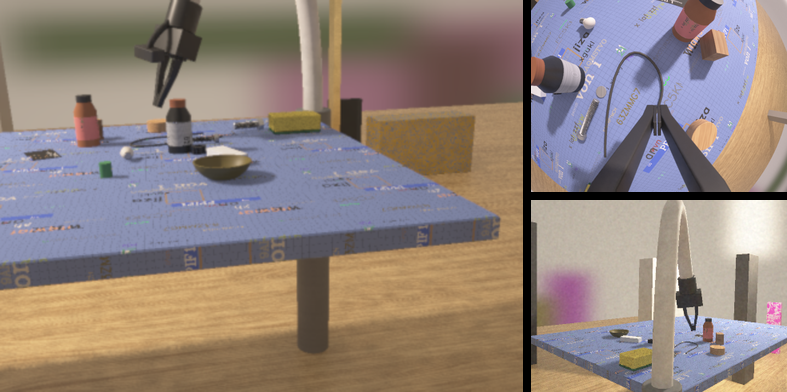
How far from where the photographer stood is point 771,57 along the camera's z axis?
1.20 metres

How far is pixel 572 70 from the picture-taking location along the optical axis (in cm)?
10.7

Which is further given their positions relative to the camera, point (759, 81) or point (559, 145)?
point (759, 81)

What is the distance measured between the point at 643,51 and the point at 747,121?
61.92 inches

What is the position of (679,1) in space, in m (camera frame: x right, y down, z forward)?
(0.046, -0.210, 0.163)

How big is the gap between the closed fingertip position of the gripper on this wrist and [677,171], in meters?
0.17

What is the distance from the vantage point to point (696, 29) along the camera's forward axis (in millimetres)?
122

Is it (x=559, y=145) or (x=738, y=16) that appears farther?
(x=738, y=16)

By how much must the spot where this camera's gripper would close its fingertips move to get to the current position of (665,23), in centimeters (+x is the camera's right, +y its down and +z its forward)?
(1.3, -14.9, 6.5)

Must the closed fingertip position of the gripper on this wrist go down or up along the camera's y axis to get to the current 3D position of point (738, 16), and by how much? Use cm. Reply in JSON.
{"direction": "up", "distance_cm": 26.9}

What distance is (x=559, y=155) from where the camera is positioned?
0.13 meters

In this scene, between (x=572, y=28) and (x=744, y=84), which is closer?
(x=572, y=28)

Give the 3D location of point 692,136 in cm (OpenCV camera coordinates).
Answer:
(5.3, 6.4, 15.4)

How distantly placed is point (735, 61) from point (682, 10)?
0.561ft

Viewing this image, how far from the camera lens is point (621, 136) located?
15.8 cm

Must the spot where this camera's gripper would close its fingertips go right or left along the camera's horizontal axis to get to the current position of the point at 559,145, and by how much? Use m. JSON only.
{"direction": "left", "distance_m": 0.213}

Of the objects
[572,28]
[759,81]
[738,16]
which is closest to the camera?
[572,28]

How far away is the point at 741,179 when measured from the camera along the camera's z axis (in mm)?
1187

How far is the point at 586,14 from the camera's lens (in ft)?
0.44

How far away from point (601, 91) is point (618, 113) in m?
0.04

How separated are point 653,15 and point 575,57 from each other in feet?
0.54

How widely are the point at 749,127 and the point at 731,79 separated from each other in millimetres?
1530

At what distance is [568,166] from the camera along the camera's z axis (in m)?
0.14

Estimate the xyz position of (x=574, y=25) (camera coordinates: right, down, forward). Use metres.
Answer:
(-0.174, -0.144, 0.130)

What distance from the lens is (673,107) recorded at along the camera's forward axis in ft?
0.56

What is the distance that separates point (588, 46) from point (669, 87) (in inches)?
6.31

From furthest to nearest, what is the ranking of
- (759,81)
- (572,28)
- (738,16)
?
(759,81) > (738,16) > (572,28)
